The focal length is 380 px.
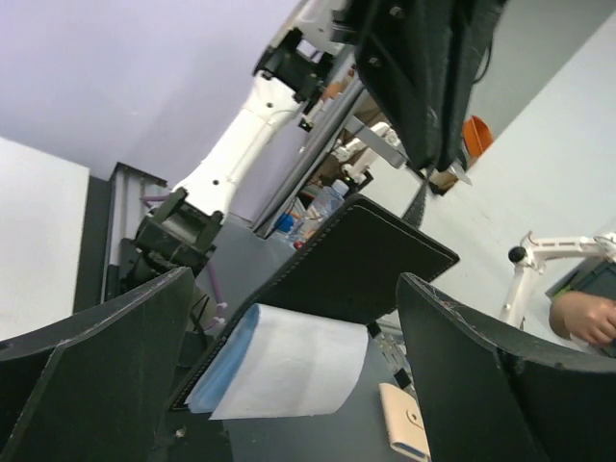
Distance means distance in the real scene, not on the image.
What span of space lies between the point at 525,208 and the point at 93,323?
2.496 meters

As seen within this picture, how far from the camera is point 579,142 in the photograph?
6.840ft

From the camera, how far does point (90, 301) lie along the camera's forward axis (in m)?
0.432

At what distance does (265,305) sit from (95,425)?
0.419 ft

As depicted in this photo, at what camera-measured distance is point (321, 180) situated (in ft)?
4.922

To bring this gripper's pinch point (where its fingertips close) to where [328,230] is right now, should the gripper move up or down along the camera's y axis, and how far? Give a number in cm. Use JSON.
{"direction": "up", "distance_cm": 1.9}

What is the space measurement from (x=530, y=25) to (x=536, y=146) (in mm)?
1058

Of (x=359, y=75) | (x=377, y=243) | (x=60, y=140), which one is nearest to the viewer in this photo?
(x=377, y=243)

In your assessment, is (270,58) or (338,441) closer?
(270,58)

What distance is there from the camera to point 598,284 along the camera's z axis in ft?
5.888

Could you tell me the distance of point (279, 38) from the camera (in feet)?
1.519

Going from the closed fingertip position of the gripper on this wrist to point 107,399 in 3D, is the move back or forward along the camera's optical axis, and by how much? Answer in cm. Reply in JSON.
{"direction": "back", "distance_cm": 6.1}

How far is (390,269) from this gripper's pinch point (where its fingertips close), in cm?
7.6

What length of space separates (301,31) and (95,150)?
1.336 feet

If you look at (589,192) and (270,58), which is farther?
(589,192)

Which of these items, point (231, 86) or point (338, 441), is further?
point (231, 86)

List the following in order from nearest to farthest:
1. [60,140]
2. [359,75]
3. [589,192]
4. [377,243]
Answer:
[377,243] < [359,75] < [60,140] < [589,192]

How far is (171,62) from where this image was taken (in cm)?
60.1

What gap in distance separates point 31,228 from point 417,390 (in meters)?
0.501

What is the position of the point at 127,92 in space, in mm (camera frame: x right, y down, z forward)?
(-288, -230, 605)

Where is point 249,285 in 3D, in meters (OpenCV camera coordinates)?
(-0.095, 0.085, 0.644)

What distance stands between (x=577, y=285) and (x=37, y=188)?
2.215m

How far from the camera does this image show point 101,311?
0.098 m

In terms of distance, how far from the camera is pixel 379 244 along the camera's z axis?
0.618 feet

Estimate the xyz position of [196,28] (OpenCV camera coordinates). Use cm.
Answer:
(-17.0, -32.3, 58.5)

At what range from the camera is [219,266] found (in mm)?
635

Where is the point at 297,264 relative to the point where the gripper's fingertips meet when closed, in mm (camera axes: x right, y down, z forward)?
(1, -3, 40)
